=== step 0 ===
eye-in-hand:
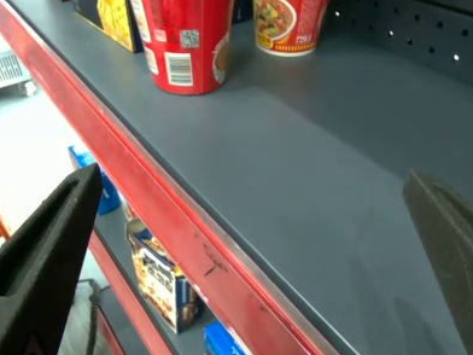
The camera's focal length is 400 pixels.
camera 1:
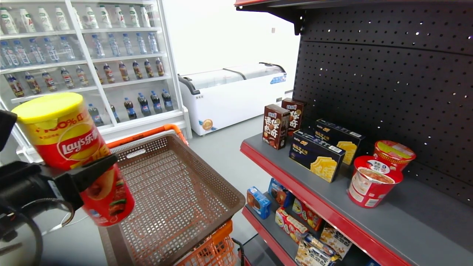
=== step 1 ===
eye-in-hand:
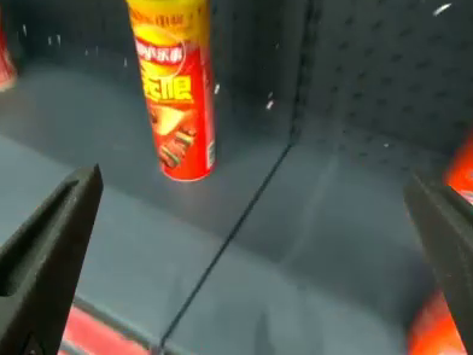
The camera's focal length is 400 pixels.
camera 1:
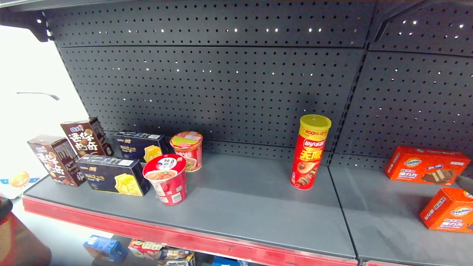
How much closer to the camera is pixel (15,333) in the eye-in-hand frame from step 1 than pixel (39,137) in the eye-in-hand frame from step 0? 155.3 cm
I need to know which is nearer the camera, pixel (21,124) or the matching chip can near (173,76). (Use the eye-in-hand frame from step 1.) the matching chip can near (173,76)
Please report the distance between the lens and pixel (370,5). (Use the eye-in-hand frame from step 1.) 36.5 cm
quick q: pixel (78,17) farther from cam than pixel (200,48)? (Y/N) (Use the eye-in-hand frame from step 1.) Y
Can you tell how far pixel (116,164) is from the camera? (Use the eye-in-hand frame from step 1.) 47.4 cm
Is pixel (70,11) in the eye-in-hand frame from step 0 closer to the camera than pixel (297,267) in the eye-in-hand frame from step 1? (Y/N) N
